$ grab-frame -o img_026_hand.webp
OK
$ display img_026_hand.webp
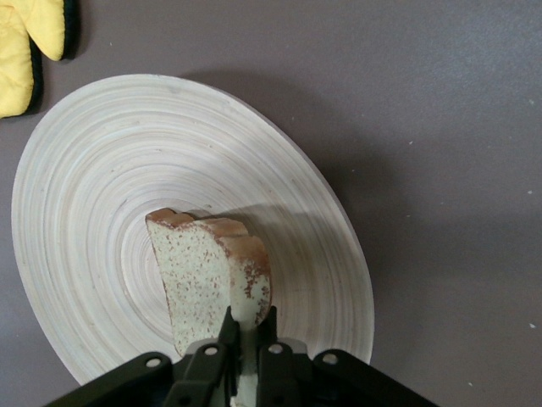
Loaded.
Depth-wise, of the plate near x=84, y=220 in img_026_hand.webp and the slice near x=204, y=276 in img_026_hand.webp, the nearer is the slice.
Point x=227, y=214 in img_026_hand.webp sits 227mm from the camera.
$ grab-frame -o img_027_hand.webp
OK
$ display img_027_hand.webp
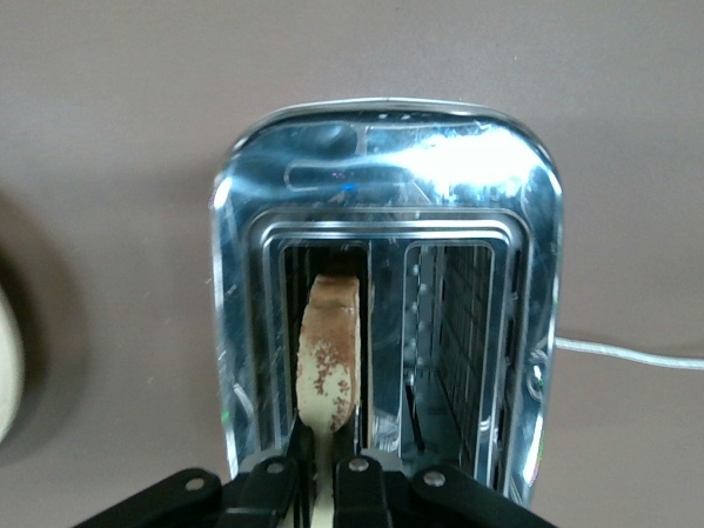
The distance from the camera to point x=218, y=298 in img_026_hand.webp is 185mm.
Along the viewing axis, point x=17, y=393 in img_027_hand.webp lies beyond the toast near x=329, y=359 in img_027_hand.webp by 235mm.
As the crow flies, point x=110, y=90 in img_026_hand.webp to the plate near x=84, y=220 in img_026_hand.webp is 121mm.
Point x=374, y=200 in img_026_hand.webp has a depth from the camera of 208mm.
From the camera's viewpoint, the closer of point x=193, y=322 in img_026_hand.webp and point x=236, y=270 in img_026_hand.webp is point x=236, y=270 in img_026_hand.webp.
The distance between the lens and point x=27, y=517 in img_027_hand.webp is 448mm.
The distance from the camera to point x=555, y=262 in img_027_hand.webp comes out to 194mm.
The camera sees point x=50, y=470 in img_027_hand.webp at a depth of 435mm.
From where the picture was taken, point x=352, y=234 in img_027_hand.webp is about 187mm away.
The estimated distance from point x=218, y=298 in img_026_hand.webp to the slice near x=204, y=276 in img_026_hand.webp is 16mm.
